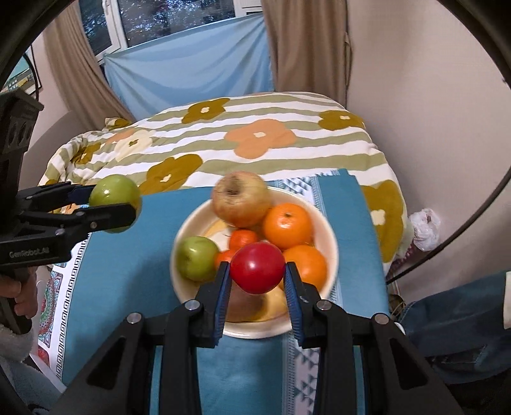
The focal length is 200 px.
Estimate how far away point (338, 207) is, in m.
0.276
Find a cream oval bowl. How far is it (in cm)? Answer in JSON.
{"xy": [203, 222], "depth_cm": 26.9}
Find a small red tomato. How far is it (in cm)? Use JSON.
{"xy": [258, 267], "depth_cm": 10.5}
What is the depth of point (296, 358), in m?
0.171
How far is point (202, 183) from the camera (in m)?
0.612
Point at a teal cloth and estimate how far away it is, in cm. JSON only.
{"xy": [123, 277], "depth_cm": 25.0}
